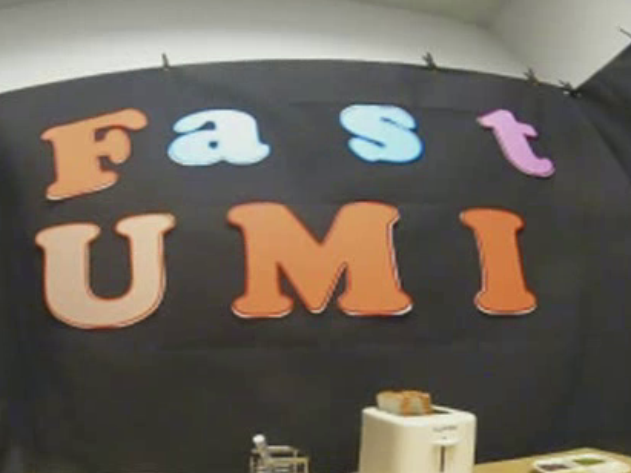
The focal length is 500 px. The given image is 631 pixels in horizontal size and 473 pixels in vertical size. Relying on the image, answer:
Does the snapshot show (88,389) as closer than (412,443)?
No

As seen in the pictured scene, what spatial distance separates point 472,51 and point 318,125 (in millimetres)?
870

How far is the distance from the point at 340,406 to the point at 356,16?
148.4cm

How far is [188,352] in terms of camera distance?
3.299 feet

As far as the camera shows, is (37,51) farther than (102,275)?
Yes

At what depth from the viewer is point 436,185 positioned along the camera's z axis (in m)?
1.161

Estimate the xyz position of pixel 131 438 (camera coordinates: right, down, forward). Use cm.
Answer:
(-38.1, 49.5, 94.0)

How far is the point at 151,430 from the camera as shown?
0.948m

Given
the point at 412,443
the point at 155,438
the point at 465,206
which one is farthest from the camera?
the point at 465,206

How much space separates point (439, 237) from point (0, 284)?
106.4 centimetres

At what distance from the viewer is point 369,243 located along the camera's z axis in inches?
43.29

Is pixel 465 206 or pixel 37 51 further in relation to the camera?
pixel 37 51

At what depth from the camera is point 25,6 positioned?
66.32 inches

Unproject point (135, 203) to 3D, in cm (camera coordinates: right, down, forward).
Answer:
(-41.4, -9.8, 114.2)

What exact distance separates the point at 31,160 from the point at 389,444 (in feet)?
3.814

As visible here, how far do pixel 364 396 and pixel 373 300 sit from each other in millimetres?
225

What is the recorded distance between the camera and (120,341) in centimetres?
101.6

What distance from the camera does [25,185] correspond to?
1.166 m

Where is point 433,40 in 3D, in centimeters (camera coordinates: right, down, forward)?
(48.7, -80.7, 164.0)

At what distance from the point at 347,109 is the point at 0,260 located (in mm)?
991

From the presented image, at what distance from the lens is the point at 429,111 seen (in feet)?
4.132

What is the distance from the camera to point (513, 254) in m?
1.096

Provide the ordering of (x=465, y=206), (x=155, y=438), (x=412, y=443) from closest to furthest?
(x=412, y=443), (x=155, y=438), (x=465, y=206)
